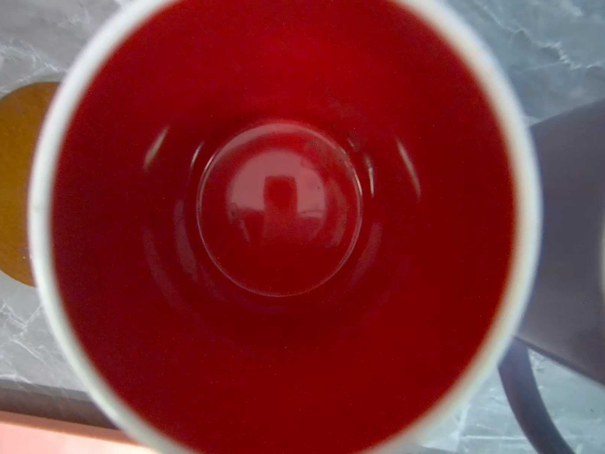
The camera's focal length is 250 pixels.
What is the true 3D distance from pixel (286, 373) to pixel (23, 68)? 21.8 centimetres
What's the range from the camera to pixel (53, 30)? 13.4 centimetres
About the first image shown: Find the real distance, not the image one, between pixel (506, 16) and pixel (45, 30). 26.9 centimetres
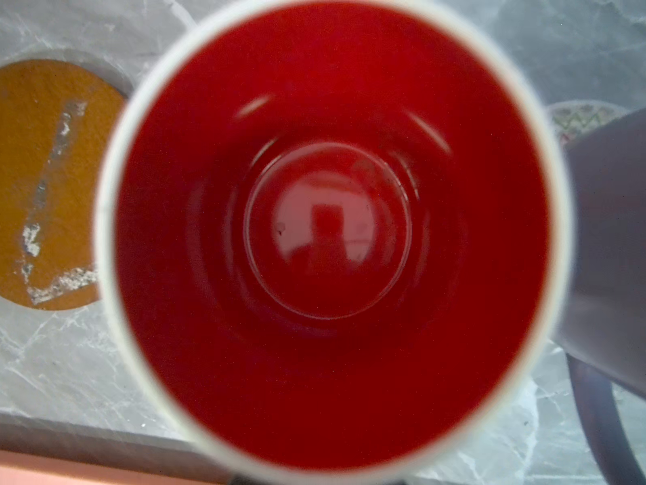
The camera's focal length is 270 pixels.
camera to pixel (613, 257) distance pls 6.5 centimetres
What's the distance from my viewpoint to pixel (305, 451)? 5.5 centimetres
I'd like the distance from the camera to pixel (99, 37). 13.1 centimetres
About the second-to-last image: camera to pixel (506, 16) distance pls 15.4 centimetres
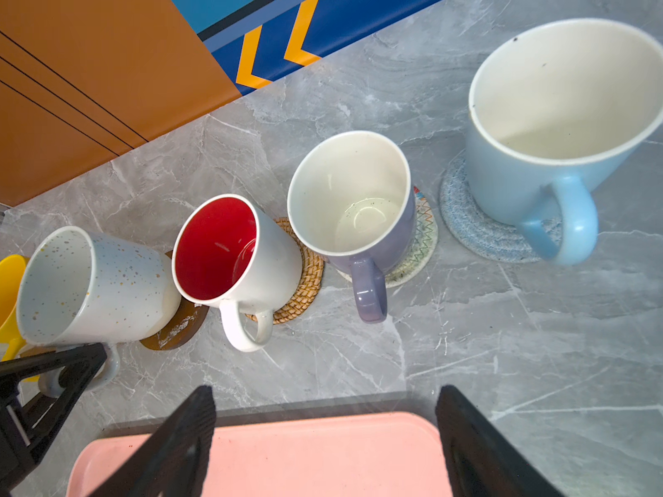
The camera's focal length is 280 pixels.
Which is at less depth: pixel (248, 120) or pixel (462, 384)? Pixel (462, 384)
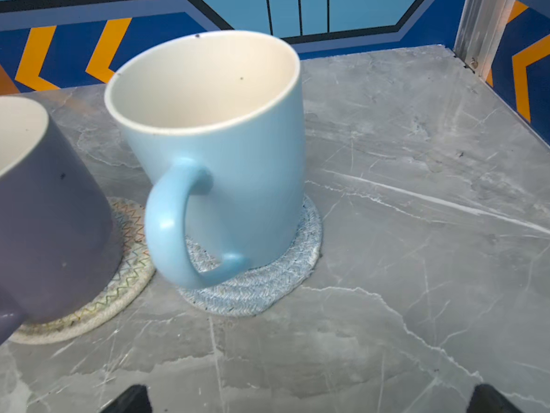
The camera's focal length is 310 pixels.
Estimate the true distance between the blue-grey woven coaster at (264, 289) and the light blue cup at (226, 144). 9.8 centimetres
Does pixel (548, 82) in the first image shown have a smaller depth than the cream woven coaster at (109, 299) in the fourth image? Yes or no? Yes
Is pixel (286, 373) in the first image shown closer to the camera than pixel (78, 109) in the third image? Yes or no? Yes
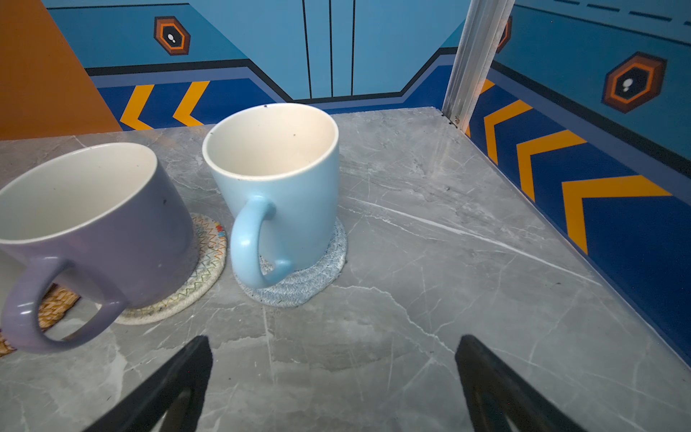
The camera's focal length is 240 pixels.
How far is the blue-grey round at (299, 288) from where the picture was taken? 19.6 centimetres
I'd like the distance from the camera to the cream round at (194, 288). 19.7 centimetres
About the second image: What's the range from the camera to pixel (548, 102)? 12.9 centimetres
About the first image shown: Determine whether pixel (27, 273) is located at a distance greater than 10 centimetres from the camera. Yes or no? Yes
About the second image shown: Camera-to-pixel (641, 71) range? 12.7 centimetres
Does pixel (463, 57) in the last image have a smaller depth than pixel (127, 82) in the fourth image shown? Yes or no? No
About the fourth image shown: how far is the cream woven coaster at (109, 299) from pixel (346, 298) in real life 14.2 centimetres
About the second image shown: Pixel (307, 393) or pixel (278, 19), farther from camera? Pixel (307, 393)
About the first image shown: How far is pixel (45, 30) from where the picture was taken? 13.4 centimetres
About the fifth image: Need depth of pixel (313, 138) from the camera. 18.4 centimetres
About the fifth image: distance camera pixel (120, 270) 15.0 centimetres
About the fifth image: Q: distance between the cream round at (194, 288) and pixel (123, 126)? 37.4 centimetres
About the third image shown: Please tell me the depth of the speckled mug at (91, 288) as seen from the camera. 20.5 centimetres
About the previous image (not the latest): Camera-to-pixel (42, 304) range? 17.9 centimetres
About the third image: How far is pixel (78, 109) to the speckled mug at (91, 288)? 38.7 centimetres
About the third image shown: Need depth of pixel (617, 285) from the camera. 19.6 centimetres
